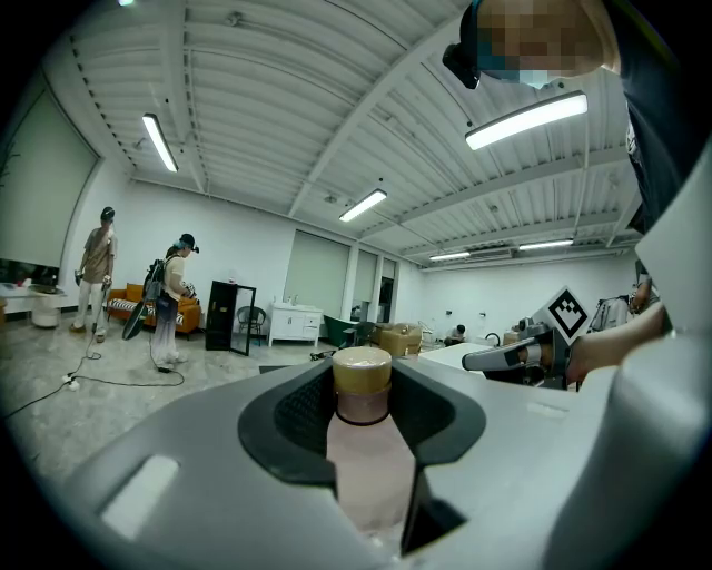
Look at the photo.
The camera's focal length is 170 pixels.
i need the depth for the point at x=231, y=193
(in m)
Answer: 2.594 m
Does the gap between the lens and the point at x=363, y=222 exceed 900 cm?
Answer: no
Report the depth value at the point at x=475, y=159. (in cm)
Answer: 149.2 cm
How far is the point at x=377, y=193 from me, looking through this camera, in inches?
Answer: 82.9 in
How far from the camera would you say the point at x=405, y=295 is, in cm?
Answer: 519.7 cm
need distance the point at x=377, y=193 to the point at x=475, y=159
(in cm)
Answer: 132.0 cm
